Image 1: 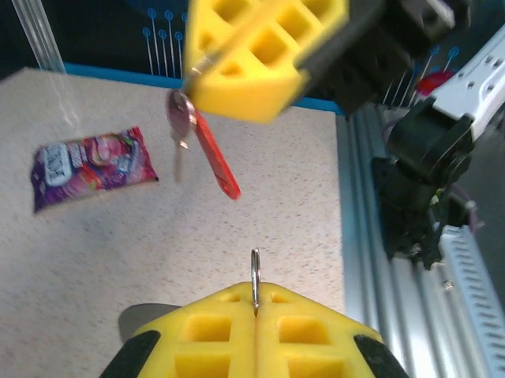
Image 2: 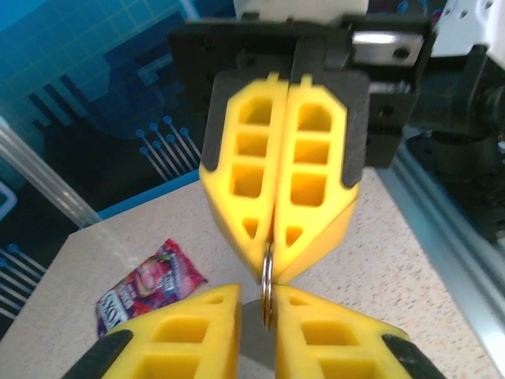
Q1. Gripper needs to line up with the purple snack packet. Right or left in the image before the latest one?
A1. left

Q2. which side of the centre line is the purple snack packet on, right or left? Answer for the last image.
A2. left

